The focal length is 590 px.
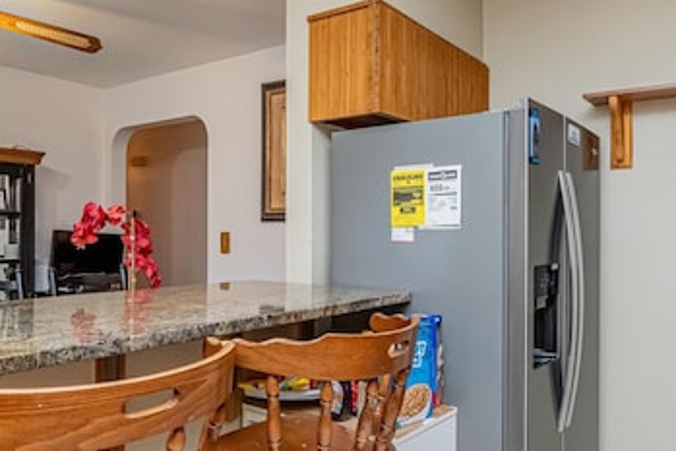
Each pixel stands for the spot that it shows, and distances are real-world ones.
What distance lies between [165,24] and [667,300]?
115 inches

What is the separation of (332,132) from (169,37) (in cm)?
176

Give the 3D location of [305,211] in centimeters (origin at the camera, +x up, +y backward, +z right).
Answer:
(5, -230, -12)

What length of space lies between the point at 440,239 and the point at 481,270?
175 mm

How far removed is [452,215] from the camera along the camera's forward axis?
1877 millimetres

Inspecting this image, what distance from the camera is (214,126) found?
4128mm

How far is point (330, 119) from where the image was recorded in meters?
2.25

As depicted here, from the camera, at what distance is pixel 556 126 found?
1.93 metres

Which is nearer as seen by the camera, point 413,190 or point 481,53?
point 413,190

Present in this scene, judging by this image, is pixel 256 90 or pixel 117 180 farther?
pixel 117 180

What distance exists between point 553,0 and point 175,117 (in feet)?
9.10

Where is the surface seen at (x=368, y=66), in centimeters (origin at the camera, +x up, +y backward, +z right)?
(57, -212, 12)

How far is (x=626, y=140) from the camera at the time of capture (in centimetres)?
238

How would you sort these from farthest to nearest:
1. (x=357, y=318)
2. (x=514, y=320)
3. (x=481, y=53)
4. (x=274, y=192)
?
(x=274, y=192)
(x=481, y=53)
(x=357, y=318)
(x=514, y=320)

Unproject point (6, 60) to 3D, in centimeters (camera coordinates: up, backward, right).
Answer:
(108, -414, -216)

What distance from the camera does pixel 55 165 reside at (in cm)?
457

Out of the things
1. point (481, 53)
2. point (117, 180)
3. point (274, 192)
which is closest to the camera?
point (481, 53)

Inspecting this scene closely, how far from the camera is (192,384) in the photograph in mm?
940

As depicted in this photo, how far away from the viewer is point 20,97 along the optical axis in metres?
4.38

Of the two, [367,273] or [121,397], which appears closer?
[121,397]

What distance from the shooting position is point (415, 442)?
65.0 inches

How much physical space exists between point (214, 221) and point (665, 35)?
2.94m

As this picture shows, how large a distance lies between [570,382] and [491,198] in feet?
2.42
